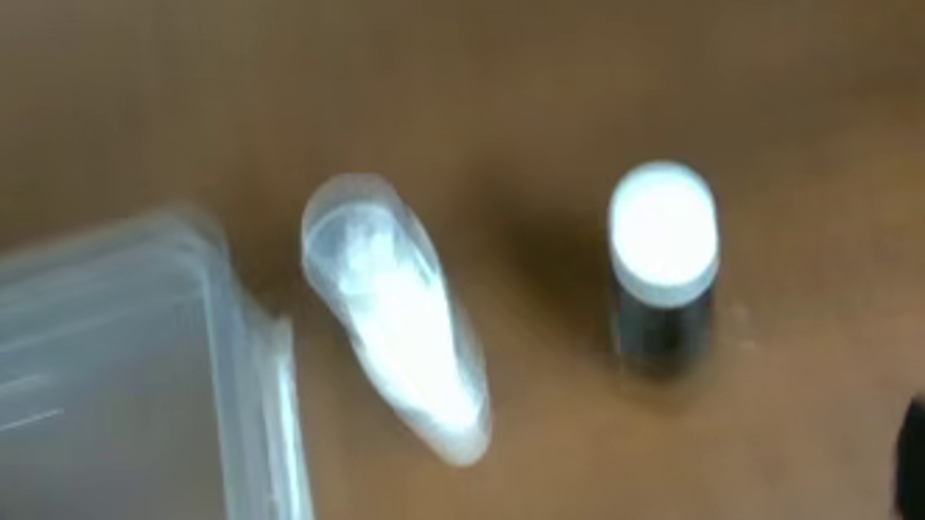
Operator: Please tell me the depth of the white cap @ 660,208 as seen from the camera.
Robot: It's 26.3 cm away.
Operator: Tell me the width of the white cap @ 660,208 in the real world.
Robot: It's about 3.0 cm across.
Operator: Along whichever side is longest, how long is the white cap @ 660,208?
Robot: Estimated 4.2 cm.
